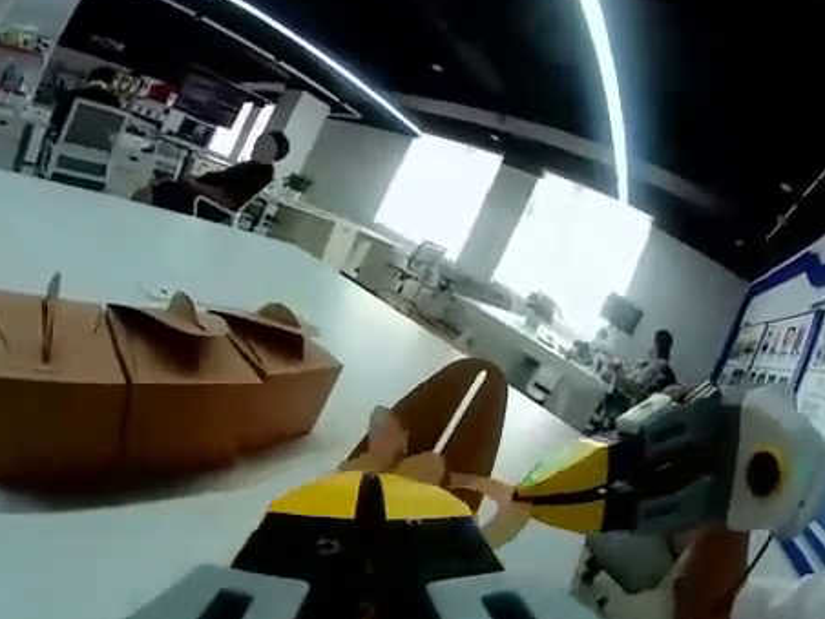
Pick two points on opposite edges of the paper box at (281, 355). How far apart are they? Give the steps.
Real size ≈ 12.6 cm
Opposite edges: (272, 303), (296, 438)
Size in the image = √((296 - 272)² + (438 - 303)²) = 137 px
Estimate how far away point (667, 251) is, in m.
3.32
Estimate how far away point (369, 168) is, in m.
5.58
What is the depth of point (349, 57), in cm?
389.5
